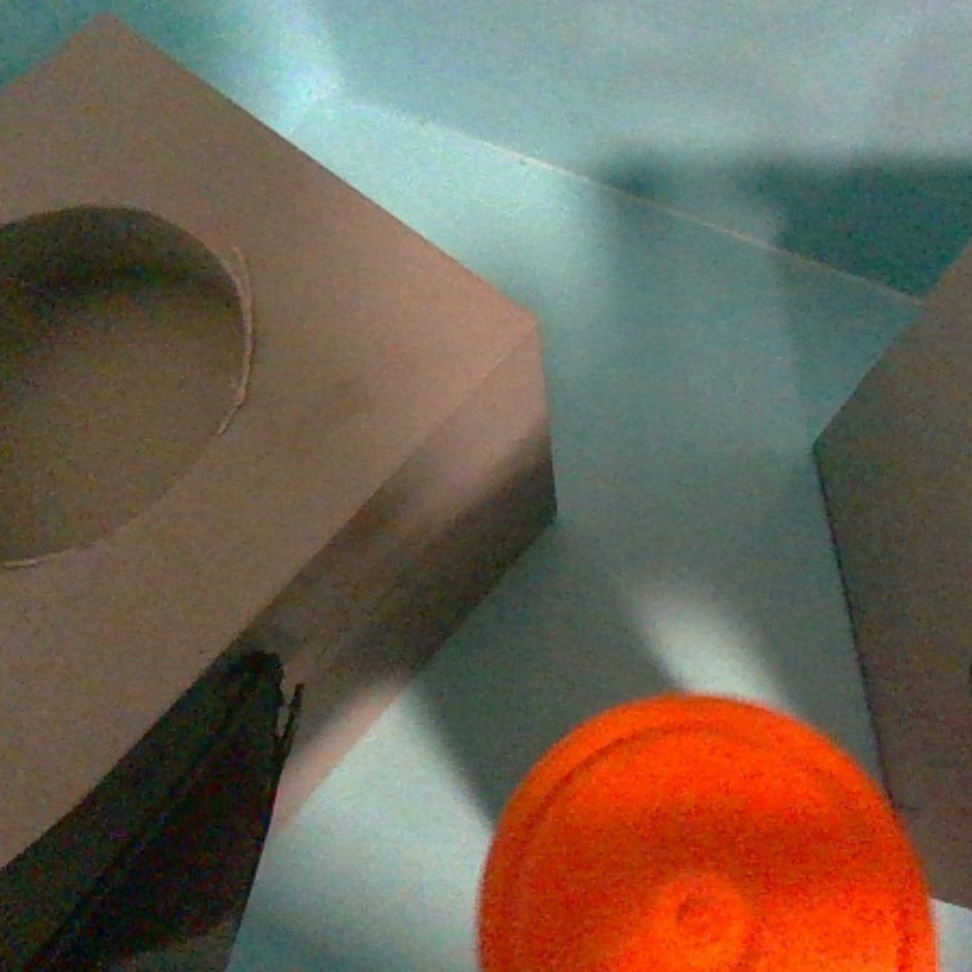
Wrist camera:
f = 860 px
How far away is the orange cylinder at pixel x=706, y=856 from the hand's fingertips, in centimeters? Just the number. 2.6
